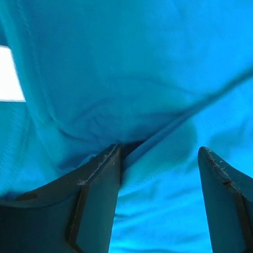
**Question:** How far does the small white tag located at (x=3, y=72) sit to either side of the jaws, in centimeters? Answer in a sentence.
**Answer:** The arm's lateral step to align the jaws with the small white tag located at (x=3, y=72) is 7.7 centimeters left.

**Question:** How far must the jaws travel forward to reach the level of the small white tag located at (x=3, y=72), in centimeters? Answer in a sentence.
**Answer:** The forward distance from the fingertips along the gripper's axis to the small white tag located at (x=3, y=72) is 1.6 centimeters.

